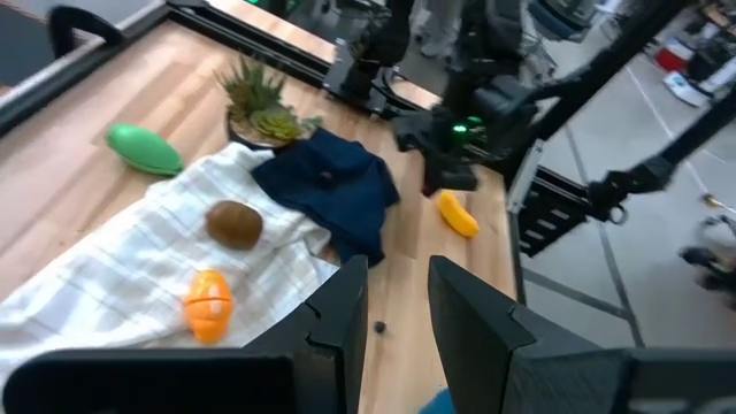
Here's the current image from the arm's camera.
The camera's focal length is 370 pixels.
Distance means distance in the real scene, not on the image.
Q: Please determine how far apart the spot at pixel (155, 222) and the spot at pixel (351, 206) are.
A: 24.2 cm
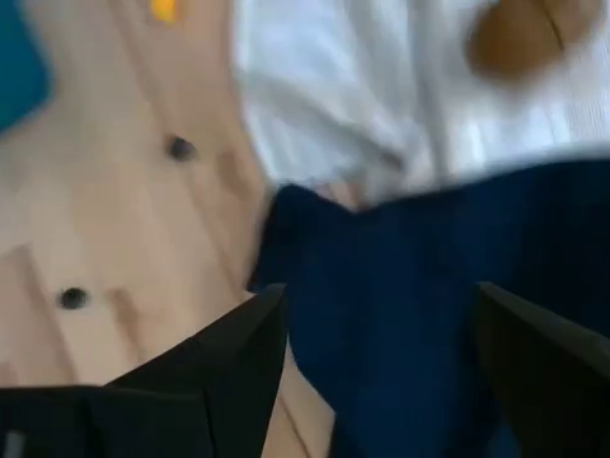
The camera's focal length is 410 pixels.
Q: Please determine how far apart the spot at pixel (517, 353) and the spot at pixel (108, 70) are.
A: 30.8 cm
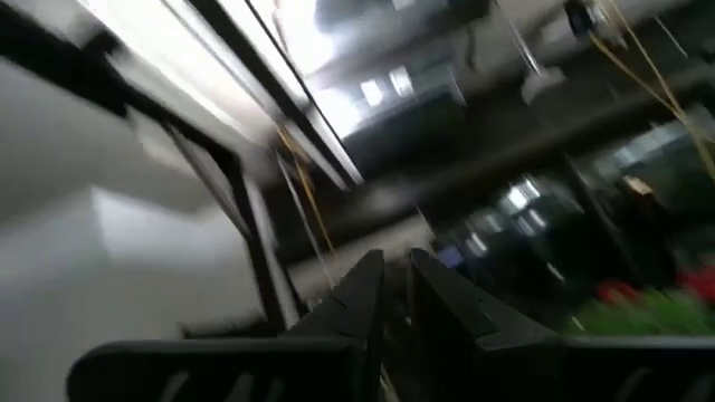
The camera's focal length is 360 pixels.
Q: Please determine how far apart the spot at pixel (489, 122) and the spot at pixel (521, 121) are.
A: 24.4 cm
